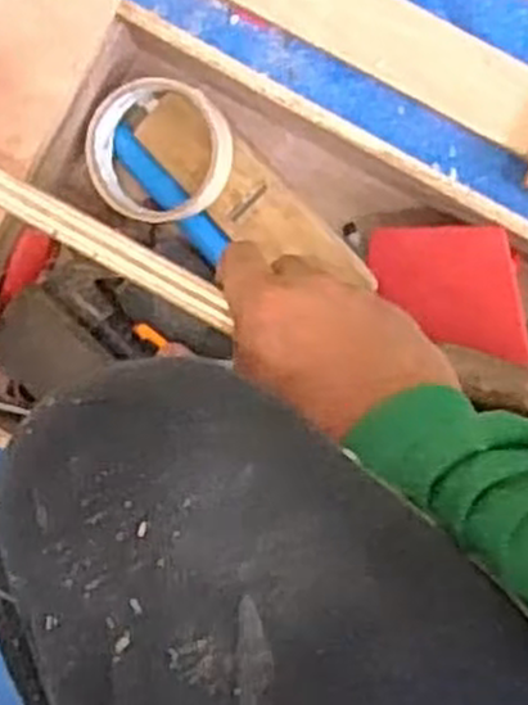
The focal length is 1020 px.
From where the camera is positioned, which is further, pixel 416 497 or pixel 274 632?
pixel 416 497

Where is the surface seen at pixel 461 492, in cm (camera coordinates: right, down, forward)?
(7.4, 5.3, 38.1)

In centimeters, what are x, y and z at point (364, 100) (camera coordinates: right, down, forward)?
(6.7, -16.7, 67.5)

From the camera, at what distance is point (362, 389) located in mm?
445

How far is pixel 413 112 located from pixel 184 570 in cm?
43.3

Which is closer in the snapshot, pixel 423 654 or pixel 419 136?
pixel 423 654

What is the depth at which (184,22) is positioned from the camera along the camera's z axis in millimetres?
670

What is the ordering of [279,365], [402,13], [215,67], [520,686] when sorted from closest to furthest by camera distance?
[520,686]
[279,365]
[215,67]
[402,13]

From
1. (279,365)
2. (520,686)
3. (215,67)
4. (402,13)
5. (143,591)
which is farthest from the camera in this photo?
(402,13)

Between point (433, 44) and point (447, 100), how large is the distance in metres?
0.037

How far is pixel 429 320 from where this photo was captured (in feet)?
2.033

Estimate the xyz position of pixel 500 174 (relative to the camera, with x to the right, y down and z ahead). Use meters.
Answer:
(0.158, -0.119, 0.675)

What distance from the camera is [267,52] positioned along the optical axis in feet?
2.194

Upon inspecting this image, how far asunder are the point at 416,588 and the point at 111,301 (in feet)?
1.076

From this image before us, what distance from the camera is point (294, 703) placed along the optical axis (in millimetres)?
334

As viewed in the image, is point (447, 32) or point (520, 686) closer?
point (520, 686)

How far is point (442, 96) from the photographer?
0.661m

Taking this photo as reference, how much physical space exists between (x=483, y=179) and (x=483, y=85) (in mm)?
61

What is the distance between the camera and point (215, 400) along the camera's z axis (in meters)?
0.346

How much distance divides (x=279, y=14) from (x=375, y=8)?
0.203 feet

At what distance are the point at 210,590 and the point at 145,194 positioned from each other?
380 millimetres

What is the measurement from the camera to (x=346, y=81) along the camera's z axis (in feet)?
2.199

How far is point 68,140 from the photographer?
24.37 inches
